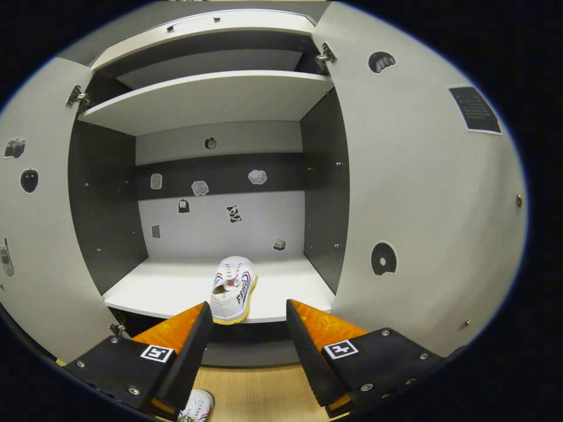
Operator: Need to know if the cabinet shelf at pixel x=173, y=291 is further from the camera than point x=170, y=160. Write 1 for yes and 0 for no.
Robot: 0
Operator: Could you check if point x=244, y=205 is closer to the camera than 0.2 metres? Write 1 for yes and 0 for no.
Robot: 0
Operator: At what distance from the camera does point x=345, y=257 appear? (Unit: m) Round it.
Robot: about 0.26 metres
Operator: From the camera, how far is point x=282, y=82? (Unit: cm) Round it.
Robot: about 27 centimetres
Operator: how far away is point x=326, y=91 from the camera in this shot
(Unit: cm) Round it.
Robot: about 30 centimetres
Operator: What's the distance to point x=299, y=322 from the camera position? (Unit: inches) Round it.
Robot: about 4 inches
